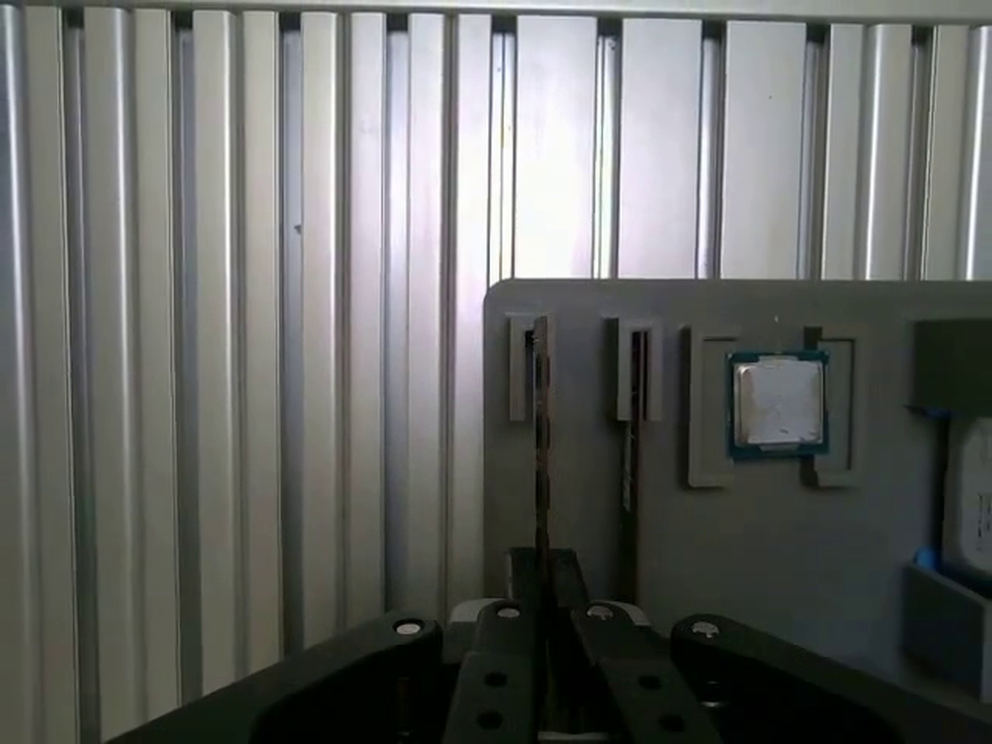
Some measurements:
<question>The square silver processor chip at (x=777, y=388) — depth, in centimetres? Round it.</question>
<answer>22 centimetres.</answer>
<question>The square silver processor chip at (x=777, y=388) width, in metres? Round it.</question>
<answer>0.03 metres wide.</answer>
